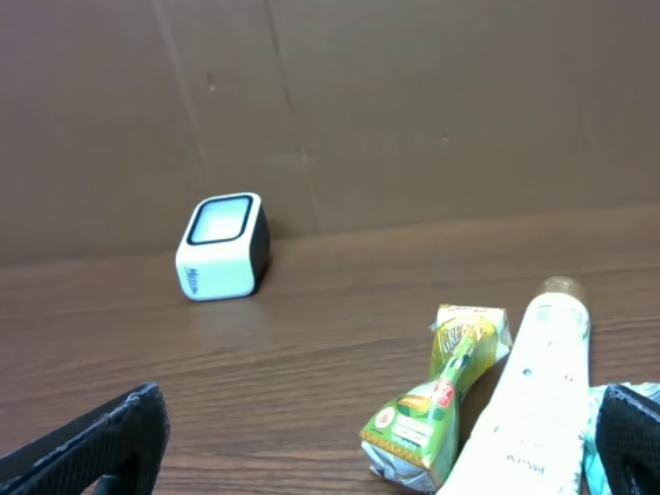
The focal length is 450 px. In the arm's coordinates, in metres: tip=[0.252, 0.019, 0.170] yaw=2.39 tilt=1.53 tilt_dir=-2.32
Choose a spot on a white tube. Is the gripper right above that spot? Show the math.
White tube: pixel (519, 458)
Going straight down, the gripper lands: below the picture
Gap right in the picture ≈ 0.056 m
Gap up in the picture ≈ 0.101 m
Picture right, in the arm's axes = (cos(yaw), sin(yaw)) = (cos(2.39), sin(2.39)) = (-0.731, 0.683)
Picture up, in the arm's axes = (-sin(yaw), cos(yaw)) = (-0.683, -0.731)
Move = gap right × picture right + gap up × picture up = 0.056 × (-0.731, 0.683) + 0.101 × (-0.683, -0.731) = (-0.110, -0.036) m
New position = tip + move = (0.252, 0.019) + (-0.110, -0.036) = (0.142, -0.017) m
Length of the move = √((-0.110)² + (-0.036)²) = 0.116 m
Lined up (within 0.02 m)? 0.116 ≥ 0.02, so no
